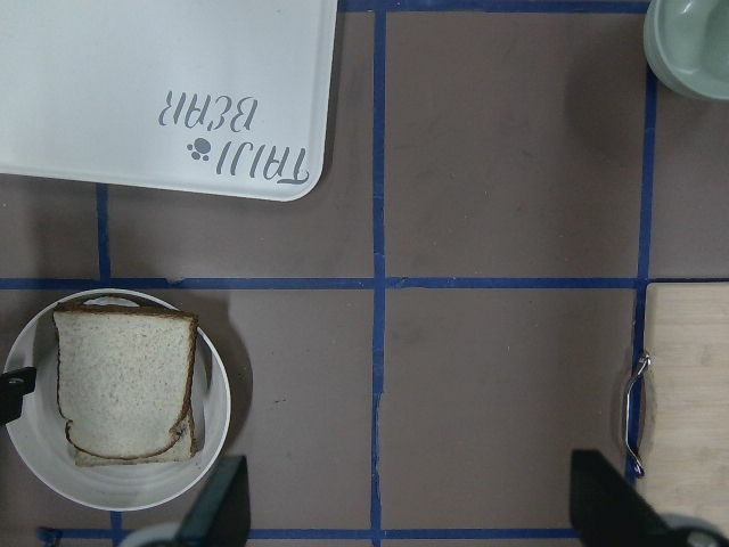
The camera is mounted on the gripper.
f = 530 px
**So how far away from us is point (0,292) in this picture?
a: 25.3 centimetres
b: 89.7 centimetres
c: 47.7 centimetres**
c

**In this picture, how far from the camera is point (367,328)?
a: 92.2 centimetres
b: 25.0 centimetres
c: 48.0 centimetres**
c

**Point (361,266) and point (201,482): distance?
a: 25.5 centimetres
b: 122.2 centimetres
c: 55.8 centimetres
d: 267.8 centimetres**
a

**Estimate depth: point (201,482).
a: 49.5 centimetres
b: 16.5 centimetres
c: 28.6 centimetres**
a

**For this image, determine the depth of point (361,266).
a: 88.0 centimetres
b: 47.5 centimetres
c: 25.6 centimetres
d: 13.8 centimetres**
b

